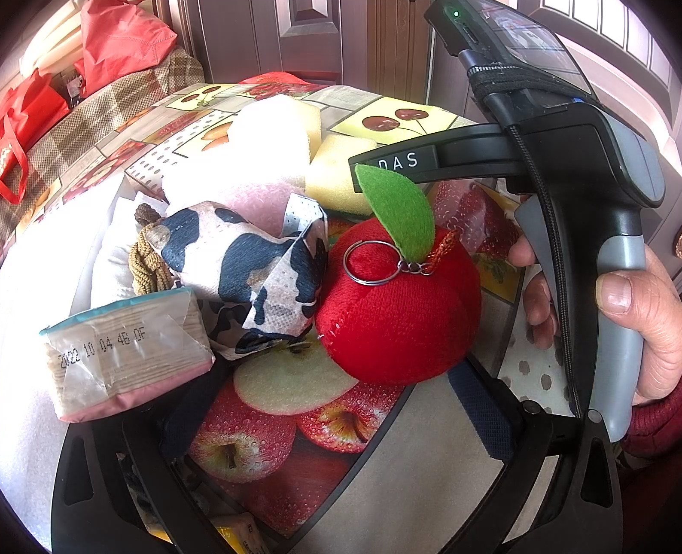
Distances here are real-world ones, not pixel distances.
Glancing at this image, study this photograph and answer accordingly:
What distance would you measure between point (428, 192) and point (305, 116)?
0.329 feet

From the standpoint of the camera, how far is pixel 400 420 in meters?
0.10

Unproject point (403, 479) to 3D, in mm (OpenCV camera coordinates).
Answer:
(26, 83, 84)

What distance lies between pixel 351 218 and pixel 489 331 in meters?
0.10

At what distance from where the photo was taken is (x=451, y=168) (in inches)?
3.44

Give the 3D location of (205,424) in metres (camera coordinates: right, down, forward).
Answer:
(-0.062, 0.068, 0.096)

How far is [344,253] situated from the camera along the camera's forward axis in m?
0.09

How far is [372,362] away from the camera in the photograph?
8.7 cm

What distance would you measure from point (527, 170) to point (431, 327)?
0.06 meters

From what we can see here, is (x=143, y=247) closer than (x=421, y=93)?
Yes

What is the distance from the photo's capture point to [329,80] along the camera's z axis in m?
0.56

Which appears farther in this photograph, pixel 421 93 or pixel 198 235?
pixel 421 93

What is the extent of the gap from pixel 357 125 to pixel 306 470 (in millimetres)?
286

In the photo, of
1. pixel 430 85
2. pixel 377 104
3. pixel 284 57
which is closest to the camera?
pixel 377 104

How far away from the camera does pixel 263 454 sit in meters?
0.09

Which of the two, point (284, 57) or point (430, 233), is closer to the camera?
point (430, 233)

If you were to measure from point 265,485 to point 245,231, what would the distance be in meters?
0.10

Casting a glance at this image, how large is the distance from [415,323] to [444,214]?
0.363ft

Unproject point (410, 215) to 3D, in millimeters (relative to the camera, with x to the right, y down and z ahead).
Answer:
(24, -21, 87)

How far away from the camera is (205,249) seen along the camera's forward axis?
0.08 meters

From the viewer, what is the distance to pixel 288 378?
110 millimetres

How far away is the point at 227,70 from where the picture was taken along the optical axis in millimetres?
561

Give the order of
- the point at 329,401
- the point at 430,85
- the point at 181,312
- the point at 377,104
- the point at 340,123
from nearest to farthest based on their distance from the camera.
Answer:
the point at 181,312, the point at 329,401, the point at 340,123, the point at 377,104, the point at 430,85
